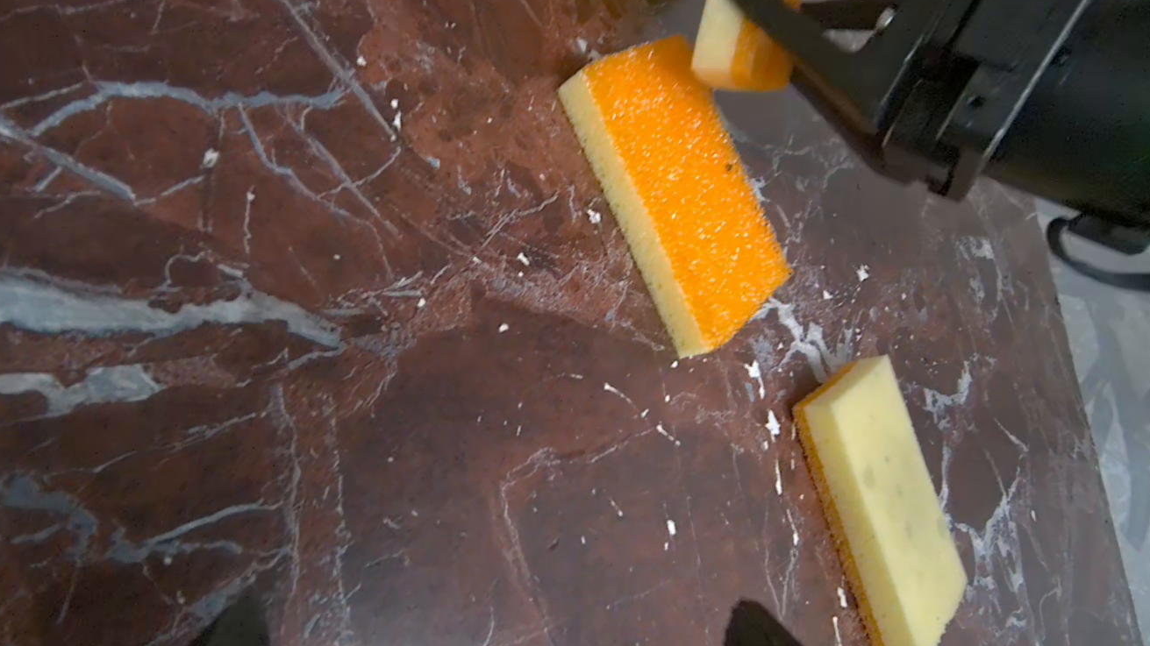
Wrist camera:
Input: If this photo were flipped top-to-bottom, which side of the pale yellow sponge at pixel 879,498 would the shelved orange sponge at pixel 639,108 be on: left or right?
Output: left
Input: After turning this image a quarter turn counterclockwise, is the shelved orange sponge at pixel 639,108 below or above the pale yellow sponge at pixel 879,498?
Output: below
